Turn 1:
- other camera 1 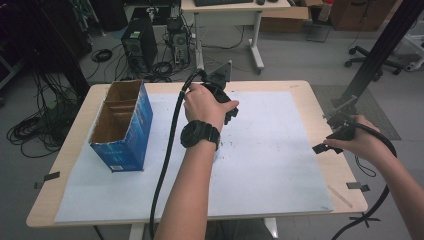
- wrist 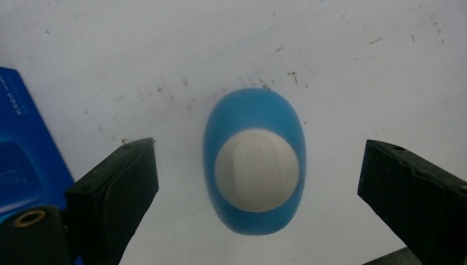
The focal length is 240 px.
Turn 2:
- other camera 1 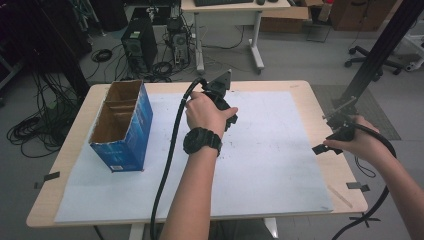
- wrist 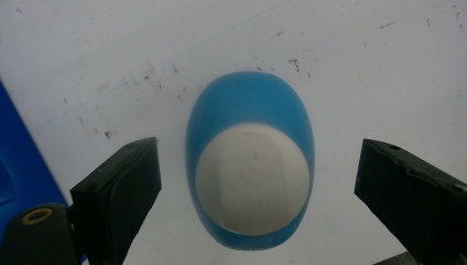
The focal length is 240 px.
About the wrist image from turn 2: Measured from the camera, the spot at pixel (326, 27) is 24.0 centimetres away.
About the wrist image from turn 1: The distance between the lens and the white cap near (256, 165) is 8.6 centimetres.
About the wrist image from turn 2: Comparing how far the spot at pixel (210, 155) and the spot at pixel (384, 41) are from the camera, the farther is the spot at pixel (384, 41).
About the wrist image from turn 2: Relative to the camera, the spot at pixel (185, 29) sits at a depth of 24.4 centimetres.
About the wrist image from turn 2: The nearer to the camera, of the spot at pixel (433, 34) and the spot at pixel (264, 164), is the spot at pixel (264, 164).
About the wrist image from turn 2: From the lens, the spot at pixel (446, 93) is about 24.4 centimetres away.
